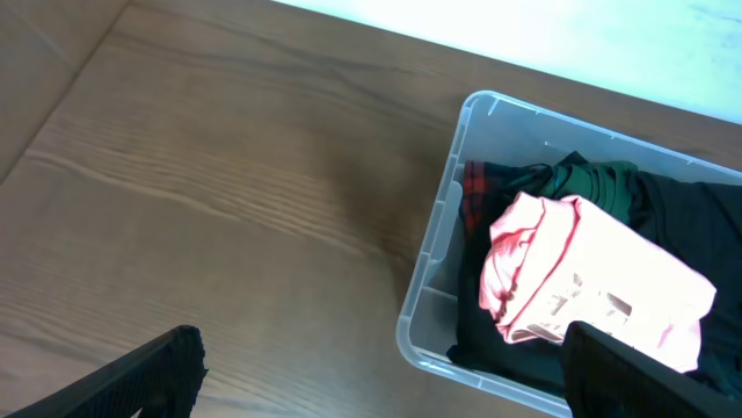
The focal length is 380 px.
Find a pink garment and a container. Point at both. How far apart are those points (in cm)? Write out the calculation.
Pink garment: pixel (591, 279), depth ≈ 29.7 cm
Container: pixel (436, 314), depth ≈ 43.6 cm
Offset across the image ≈ 12.0 cm
Depth offset = 43.6 - 29.7 = 13.9 cm
Straight-line distance = √(offset across the image² + depth offset²) = √(12.0² + 13.9²) = 18.4 cm
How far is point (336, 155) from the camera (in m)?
0.503
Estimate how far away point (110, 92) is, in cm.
51.5
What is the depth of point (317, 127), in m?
0.516
